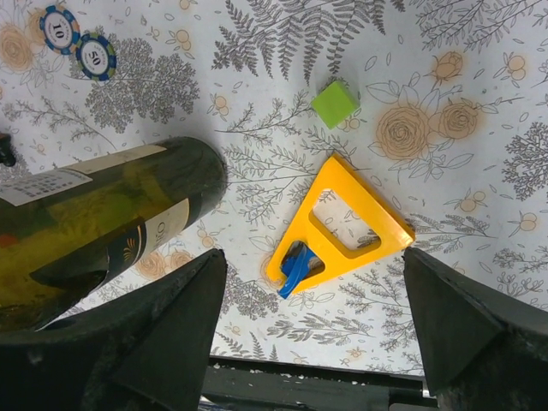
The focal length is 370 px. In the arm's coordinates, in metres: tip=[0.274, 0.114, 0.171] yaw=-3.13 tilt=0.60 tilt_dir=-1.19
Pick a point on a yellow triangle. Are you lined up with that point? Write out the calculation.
Yellow triangle: at (336, 177)
Where the gripper would land, going straight down: (365, 168)
Error right in the picture: about -0.022 m
Error up in the picture: about -0.006 m
Picture right, in the arm's axes = (cos(yaw), sin(yaw)) = (cos(-3.13), sin(-3.13)) = (-1.000, -0.012)
Picture up, in the arm's axes = (-sin(yaw), cos(yaw)) = (0.012, -1.000)
Move = error right * picture right + error up * picture up = -0.022 * (-1.000, -0.012) + (-0.006) * (0.012, -1.000) = (0.022, 0.006) m
Target = tip + move = (0.274, 0.114) + (0.022, 0.006) = (0.296, 0.120) m
Length of the move = sqrt(0.022^2 + 0.006^2) = 0.023 m
Lined up (within 0.02 m)? 0.023 >= 0.02, so no
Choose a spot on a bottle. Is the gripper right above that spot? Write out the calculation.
Bottle: at (51, 230)
Where the gripper would land, going straight down: (365, 168)
Error right in the picture: about -0.129 m
Error up in the picture: about -0.001 m
Picture right, in the arm's axes = (cos(yaw), sin(yaw)) = (cos(-3.13), sin(-3.13)) = (-1.000, -0.012)
Picture up, in the arm's axes = (-sin(yaw), cos(yaw)) = (0.012, -1.000)
Move = error right * picture right + error up * picture up = -0.129 * (-1.000, -0.012) + (-0.001) * (0.012, -1.000) = (0.129, 0.003) m
Target = tip + move = (0.274, 0.114) + (0.129, 0.003) = (0.403, 0.117) m
Length of the move = sqrt(0.129^2 + 0.003^2) = 0.129 m
Lined up (within 0.02 m)? 0.129 >= 0.02, so no
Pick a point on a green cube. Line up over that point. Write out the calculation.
Green cube: at (334, 104)
Where the gripper would land, going straight down: (365, 168)
Error right in the picture: about -0.021 m
Error up in the picture: about 0.051 m
Picture right, in the arm's axes = (cos(yaw), sin(yaw)) = (cos(-3.13), sin(-3.13)) = (-1.000, -0.012)
Picture up, in the arm's axes = (-sin(yaw), cos(yaw)) = (0.012, -1.000)
Move = error right * picture right + error up * picture up = -0.021 * (-1.000, -0.012) + 0.051 * (0.012, -1.000) = (0.022, -0.051) m
Target = tip + move = (0.274, 0.114) + (0.022, -0.051) = (0.296, 0.063) m
Length of the move = sqrt(0.022^2 + (-0.051)^2) = 0.056 m
Lined up already (within 0.02 m)? 0.056 >= 0.02, so no
